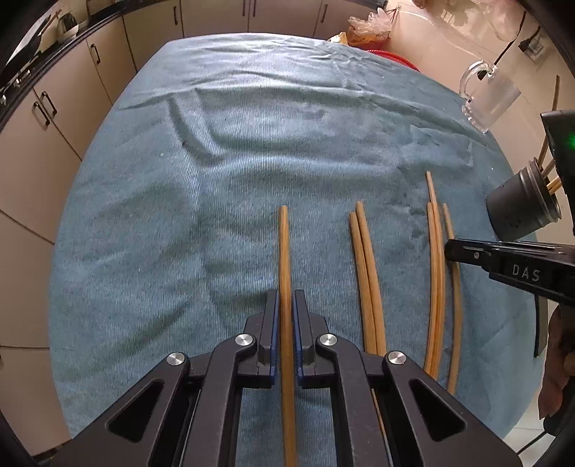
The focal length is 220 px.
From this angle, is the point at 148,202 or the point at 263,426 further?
the point at 148,202

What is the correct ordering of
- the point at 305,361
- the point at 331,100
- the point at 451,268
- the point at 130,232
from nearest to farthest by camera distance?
the point at 305,361, the point at 130,232, the point at 451,268, the point at 331,100

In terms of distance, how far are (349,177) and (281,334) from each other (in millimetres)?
125

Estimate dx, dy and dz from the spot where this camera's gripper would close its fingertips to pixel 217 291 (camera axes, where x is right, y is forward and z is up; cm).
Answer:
(-4.0, -0.7, 0.4)

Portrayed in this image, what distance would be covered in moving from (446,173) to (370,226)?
0.143 meters

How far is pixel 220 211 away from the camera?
5.50 inches

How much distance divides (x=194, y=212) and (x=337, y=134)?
140 millimetres

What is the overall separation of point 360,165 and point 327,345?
0.150 m

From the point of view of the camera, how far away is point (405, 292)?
0.461 ft

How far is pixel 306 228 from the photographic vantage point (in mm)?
145

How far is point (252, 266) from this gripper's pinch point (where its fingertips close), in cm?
2.7

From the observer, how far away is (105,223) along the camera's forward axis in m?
0.123

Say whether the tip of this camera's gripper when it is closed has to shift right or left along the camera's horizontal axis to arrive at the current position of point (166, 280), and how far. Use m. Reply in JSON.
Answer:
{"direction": "left", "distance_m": 0.073}

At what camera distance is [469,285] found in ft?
0.498

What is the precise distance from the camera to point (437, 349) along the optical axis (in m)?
0.125

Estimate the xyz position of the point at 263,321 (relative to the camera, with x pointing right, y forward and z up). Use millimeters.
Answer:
(-9, 92, -36)

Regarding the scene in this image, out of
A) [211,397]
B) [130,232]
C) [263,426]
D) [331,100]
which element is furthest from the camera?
[331,100]

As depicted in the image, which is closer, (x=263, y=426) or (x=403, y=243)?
(x=263, y=426)

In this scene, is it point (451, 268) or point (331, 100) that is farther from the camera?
point (331, 100)

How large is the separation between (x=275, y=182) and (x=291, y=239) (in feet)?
0.143

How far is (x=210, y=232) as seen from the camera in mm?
135

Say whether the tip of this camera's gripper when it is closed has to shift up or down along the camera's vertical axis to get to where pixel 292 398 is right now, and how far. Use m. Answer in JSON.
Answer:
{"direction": "down", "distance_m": 0.059}

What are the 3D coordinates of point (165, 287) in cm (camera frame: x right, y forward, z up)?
(-7.3, 11.9, -2.9)

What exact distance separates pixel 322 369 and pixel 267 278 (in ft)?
0.235

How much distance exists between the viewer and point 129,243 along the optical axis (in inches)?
4.82

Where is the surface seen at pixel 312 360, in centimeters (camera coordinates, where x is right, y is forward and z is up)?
(1.0, 7.0, -4.3)

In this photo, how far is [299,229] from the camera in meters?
0.144
